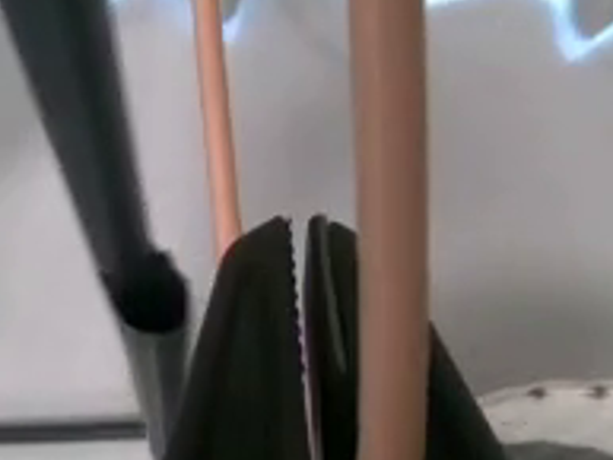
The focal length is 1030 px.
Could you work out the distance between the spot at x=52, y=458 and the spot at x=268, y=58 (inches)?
20.2 inches.

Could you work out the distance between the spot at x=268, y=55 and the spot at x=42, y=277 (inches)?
14.4 inches.

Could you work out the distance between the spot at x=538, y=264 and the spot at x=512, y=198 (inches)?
3.2 inches.

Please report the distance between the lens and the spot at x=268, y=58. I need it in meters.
1.203 meters.

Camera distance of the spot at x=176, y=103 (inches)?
46.2 inches.

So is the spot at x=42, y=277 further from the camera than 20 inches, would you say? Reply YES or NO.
YES.

